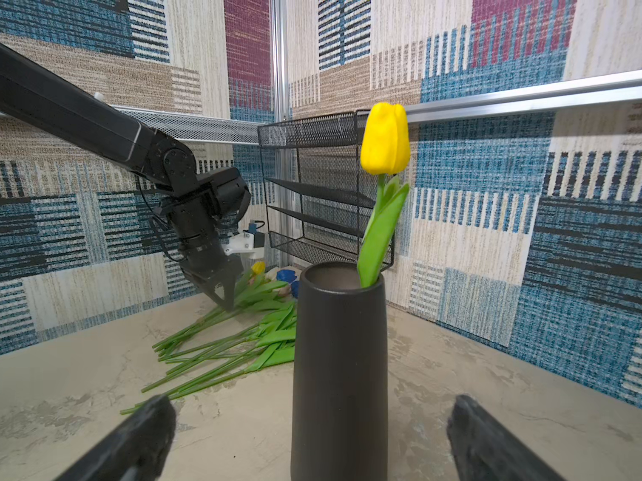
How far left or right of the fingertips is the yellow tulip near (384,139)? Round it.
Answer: I'd say 5 cm to the right.
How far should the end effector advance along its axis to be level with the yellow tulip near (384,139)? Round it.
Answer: 13 cm ahead.
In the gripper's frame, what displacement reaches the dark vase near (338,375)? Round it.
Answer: Move the gripper 2 cm to the right, 9 cm down and 10 cm forward.
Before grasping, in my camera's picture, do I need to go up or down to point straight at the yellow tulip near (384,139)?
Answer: Up, as the camera sees it.
